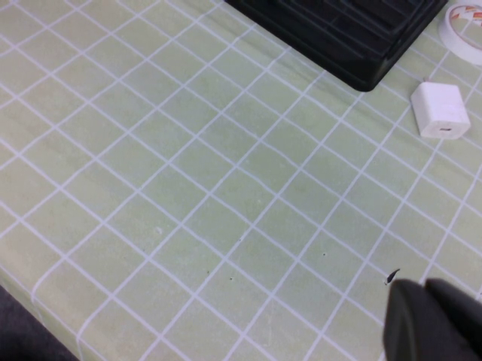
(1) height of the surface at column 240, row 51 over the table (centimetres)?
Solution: Its height is 0.0 cm.
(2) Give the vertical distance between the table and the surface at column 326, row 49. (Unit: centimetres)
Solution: Its height is 1.8 cm.
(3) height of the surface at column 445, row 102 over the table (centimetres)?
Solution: Its height is 2.7 cm.
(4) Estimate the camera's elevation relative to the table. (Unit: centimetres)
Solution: The camera is at 36.0 cm.
